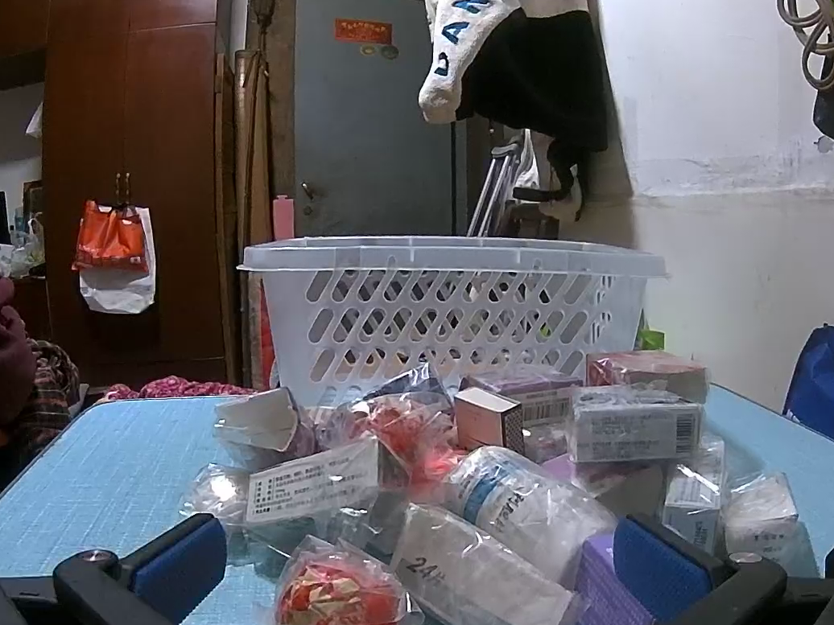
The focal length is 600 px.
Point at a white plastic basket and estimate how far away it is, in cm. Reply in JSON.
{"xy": [460, 311], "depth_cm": 37.4}
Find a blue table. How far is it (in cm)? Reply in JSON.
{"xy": [113, 456], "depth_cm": 35.9}
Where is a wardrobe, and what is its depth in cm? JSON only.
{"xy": [129, 134], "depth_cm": 209.0}
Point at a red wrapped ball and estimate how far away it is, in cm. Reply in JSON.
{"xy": [339, 617], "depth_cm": 17.6}
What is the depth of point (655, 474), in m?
0.269
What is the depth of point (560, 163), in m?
1.390
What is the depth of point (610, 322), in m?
0.384
